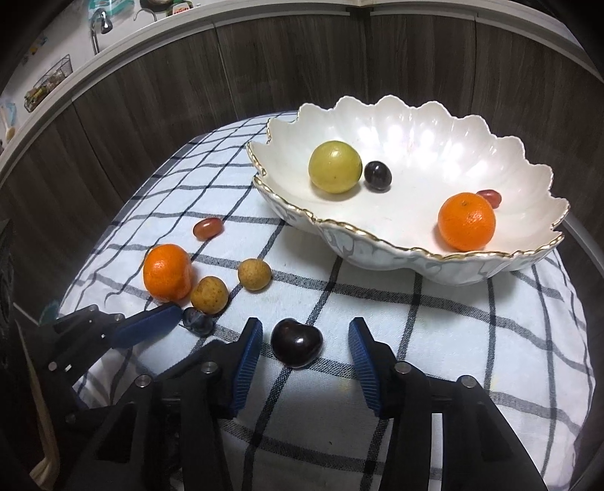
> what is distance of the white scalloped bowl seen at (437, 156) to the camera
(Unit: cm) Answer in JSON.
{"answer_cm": 23.2}
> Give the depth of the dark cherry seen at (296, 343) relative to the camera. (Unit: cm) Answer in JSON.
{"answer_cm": 11.3}
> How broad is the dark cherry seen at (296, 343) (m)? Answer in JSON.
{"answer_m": 0.027}
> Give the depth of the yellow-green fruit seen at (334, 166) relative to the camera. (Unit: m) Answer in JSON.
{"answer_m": 0.179}
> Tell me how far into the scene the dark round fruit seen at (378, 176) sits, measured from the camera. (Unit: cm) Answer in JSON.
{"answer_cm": 19.3}
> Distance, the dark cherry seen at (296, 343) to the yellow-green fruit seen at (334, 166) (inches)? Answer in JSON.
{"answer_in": 5.5}
